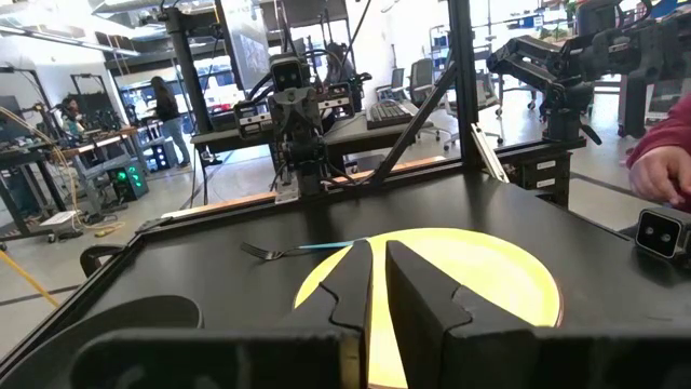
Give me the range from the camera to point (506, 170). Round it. 0.8 m.
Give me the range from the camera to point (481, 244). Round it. 0.4 m.
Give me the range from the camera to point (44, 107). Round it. 3.6 m.
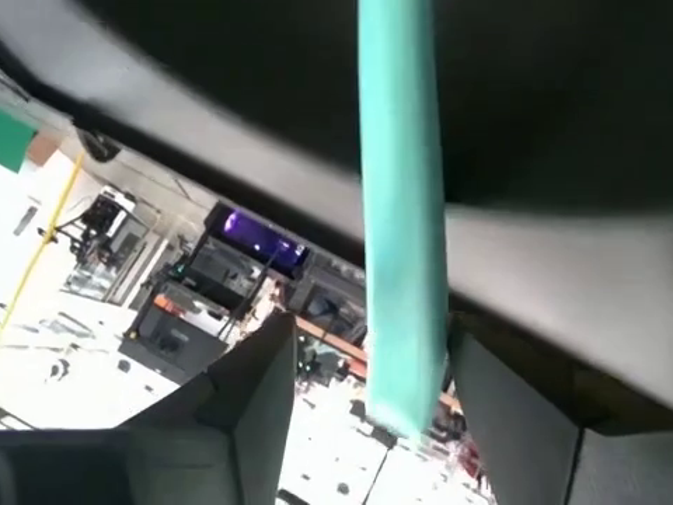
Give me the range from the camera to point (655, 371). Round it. 0.4 m.
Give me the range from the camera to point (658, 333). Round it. 0.3 m.
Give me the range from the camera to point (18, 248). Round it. 5.5 m.
